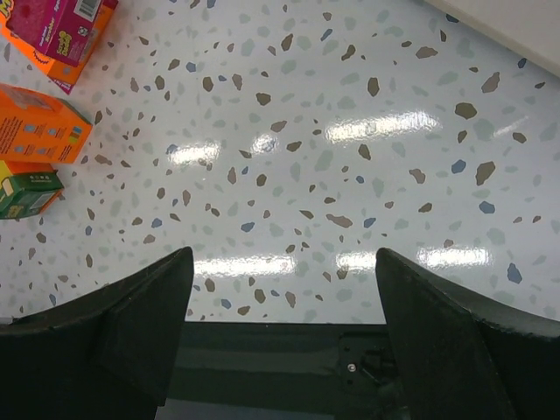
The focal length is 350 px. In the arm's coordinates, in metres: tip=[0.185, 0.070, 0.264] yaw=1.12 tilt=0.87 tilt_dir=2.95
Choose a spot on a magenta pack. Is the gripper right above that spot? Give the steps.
Magenta pack: pixel (57, 30)
Where the gripper would land: (353, 220)
Offset right in the image ≈ -0.325 m
Offset up in the image ≈ 0.219 m
Image right, in the arm's axes = (cos(yaw), sin(yaw)) = (cos(1.12), sin(1.12)) = (0.436, 0.900)
Image up, in the arm's axes = (-sin(yaw), cos(yaw)) = (-0.900, 0.436)
Move = offset right · image right + offset up · image up = -0.325 · (0.436, 0.900) + 0.219 · (-0.900, 0.436) = (-0.339, -0.197) m
New position = tip + move = (0.185, 0.070) + (-0.339, -0.197) = (-0.154, -0.127) m
Distance to move = √((-0.339)² + (-0.197)²) = 0.392 m
Lined up (within 0.02 m)? 0.392 ≥ 0.02, so no
